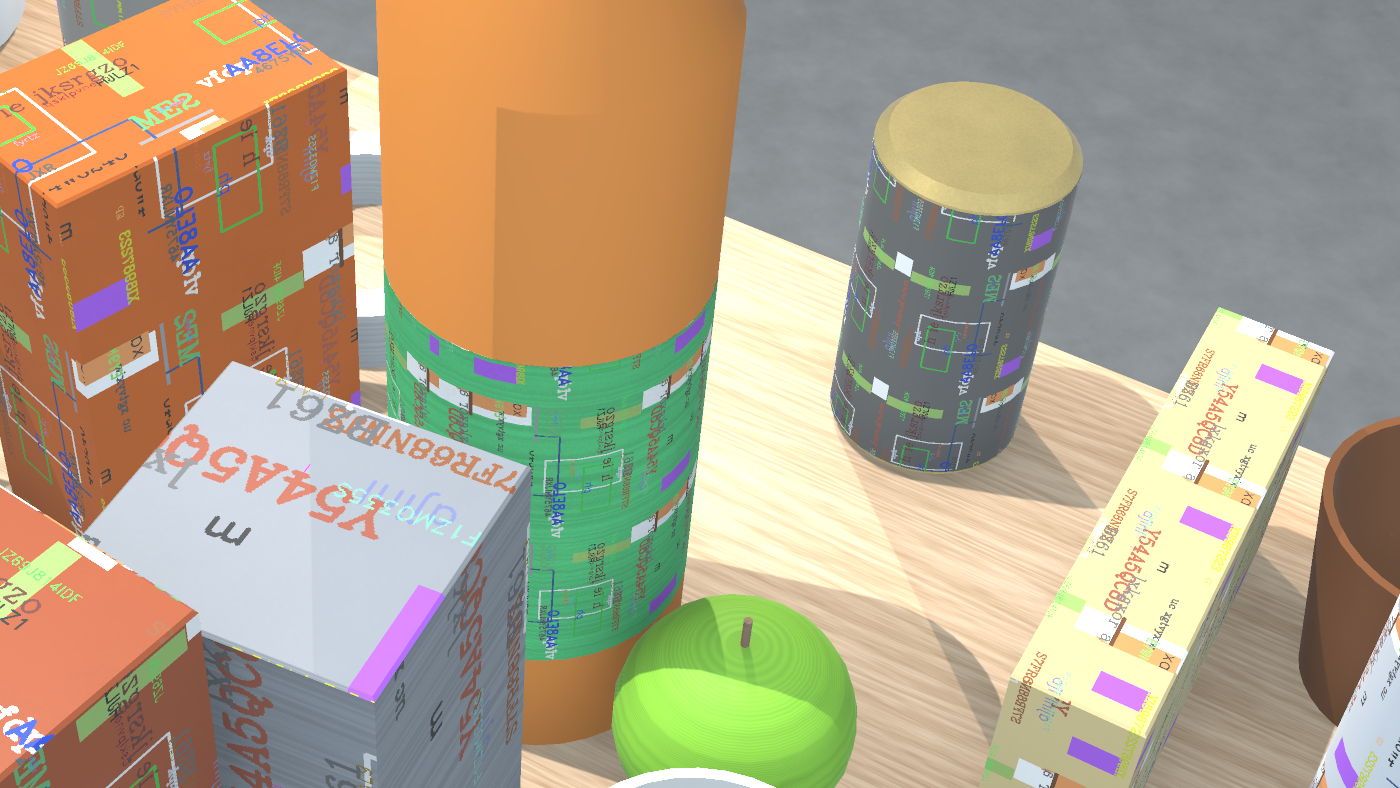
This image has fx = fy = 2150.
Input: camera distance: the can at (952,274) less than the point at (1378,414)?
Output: yes
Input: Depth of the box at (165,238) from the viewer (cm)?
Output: roughly 59.4 centimeters
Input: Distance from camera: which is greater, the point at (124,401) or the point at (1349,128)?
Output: the point at (1349,128)
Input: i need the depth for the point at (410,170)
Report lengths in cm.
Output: roughly 51.0 centimeters
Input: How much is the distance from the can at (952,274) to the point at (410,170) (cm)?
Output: roughly 21.7 centimeters
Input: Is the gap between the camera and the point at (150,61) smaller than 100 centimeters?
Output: yes
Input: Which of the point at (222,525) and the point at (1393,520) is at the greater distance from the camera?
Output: the point at (1393,520)
